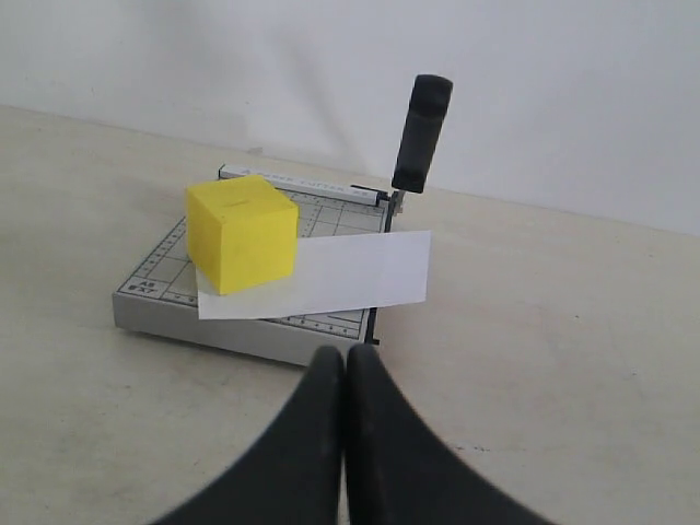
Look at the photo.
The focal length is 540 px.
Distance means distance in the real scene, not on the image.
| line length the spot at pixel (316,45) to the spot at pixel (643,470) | 51.3 centimetres |
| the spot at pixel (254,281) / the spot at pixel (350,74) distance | 33.2 centimetres |
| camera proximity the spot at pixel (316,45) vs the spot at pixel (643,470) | the spot at pixel (643,470) |
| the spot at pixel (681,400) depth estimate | 40.7 centimetres |
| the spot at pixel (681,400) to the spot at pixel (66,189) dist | 59.1 centimetres |
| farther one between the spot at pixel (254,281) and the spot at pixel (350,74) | the spot at pixel (350,74) |
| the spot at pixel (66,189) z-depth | 56.5 centimetres |
